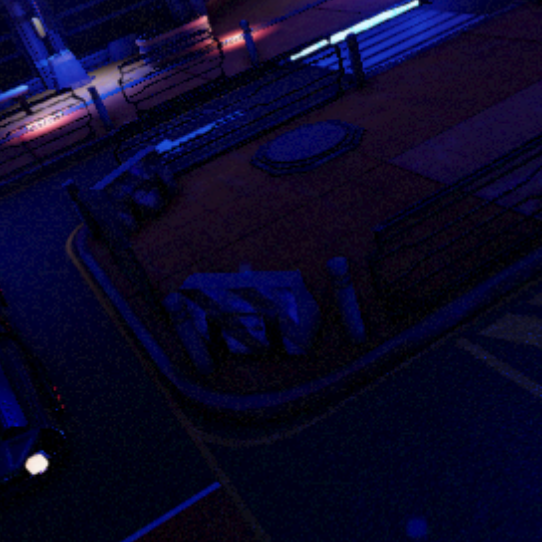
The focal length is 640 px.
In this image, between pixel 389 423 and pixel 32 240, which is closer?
pixel 389 423

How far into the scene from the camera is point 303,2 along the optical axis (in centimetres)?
2323

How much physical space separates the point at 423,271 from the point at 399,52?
32.5 feet

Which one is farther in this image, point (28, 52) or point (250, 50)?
point (28, 52)

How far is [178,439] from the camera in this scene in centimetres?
707

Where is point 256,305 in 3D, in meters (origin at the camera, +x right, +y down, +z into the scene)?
(-0.15, 0.45, 7.36)

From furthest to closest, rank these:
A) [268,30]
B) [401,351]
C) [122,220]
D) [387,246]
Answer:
1. [268,30]
2. [122,220]
3. [387,246]
4. [401,351]

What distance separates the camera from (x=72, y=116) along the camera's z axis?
64.7 ft

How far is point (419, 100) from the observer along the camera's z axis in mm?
12879

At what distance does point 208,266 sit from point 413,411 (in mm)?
4503

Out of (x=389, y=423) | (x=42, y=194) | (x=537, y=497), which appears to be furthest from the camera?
(x=42, y=194)

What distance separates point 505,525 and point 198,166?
393 inches

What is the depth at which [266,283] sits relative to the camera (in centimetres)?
718

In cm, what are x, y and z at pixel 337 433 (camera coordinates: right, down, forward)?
(70, 171, 639)

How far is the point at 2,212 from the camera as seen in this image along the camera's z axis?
1529 centimetres

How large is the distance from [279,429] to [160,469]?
1.37 metres

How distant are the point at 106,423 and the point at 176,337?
144cm

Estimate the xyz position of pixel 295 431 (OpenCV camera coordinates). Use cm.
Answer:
(28, 174, 660)

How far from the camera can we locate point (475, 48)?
47.2 ft

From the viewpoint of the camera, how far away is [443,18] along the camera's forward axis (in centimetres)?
1766

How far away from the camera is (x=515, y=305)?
724cm

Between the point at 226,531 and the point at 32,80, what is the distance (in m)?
21.0

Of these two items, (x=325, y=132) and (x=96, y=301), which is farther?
(x=325, y=132)
